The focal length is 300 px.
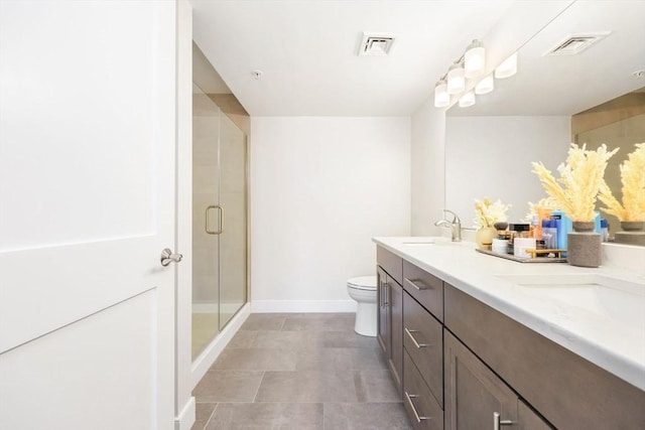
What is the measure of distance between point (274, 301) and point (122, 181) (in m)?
2.73

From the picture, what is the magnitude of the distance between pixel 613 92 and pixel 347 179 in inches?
97.3

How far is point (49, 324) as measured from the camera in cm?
65

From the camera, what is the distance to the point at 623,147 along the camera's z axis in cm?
103

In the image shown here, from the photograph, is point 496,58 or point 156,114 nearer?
point 156,114

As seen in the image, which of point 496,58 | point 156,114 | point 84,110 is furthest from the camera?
point 496,58

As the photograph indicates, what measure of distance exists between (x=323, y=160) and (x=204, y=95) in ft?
5.06

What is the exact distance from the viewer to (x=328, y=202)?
3426 millimetres

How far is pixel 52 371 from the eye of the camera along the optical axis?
674mm

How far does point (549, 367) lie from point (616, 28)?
4.06 ft

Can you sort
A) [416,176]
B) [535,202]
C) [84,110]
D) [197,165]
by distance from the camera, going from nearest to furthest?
[84,110] → [535,202] → [197,165] → [416,176]

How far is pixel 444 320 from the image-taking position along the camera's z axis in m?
1.03

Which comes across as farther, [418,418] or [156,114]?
[418,418]

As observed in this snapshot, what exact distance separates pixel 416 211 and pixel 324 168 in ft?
3.74

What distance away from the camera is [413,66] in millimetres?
2285

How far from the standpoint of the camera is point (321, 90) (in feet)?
8.89

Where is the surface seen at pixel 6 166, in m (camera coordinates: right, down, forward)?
(-0.62, -0.10, 0.58)

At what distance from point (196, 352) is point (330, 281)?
171 centimetres

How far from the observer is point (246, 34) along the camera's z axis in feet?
6.22

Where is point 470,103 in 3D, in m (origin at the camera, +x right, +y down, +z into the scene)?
(1.03, -0.78, 2.07)

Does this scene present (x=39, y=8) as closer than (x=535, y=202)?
Yes

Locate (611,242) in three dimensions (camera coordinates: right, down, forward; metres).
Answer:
(1.06, 0.10, 1.10)

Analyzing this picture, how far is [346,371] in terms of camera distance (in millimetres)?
2072
